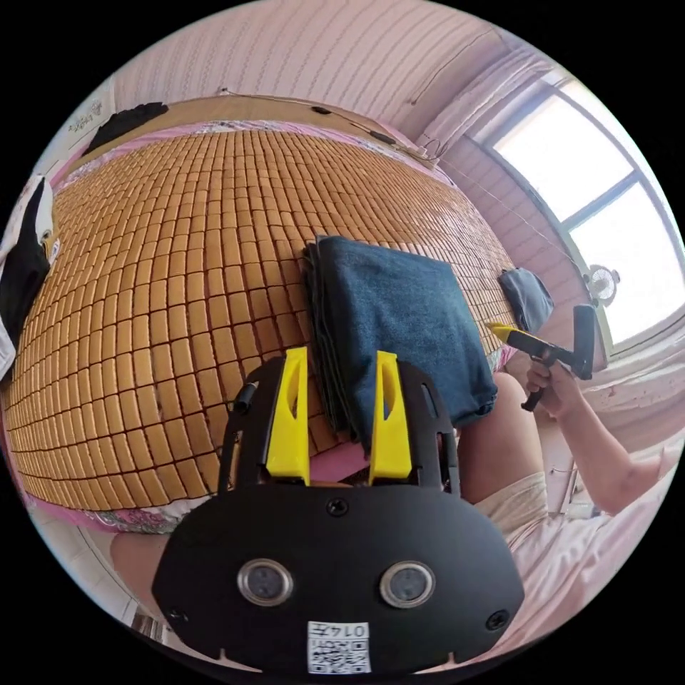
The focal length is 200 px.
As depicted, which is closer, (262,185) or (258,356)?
(258,356)

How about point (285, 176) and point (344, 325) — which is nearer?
point (344, 325)

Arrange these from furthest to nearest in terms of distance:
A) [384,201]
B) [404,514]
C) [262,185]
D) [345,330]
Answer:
1. [384,201]
2. [262,185]
3. [345,330]
4. [404,514]

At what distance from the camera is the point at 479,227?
0.863 metres

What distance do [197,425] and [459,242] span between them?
894mm

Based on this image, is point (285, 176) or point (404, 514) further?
point (285, 176)

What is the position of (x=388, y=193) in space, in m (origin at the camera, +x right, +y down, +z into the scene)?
(0.144, -0.514, 0.532)

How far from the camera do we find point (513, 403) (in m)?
0.389

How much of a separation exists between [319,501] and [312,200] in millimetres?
519

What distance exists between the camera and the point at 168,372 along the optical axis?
191 mm

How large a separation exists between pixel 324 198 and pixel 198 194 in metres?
0.287

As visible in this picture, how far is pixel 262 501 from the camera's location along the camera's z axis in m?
0.046

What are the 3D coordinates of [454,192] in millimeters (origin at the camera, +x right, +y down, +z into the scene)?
(718, -1026, 949)

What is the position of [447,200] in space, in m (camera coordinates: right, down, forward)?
(0.525, -0.764, 0.783)

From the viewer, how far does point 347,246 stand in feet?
0.859

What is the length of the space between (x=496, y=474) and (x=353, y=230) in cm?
59.5

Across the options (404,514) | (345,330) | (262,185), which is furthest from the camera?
(262,185)

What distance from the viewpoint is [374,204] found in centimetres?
47.4

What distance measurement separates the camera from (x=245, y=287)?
25.9 cm

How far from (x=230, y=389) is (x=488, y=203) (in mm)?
2331

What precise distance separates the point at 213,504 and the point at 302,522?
28 millimetres

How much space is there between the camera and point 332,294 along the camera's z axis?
9.73 inches

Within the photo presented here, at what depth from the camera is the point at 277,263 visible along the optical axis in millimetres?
290
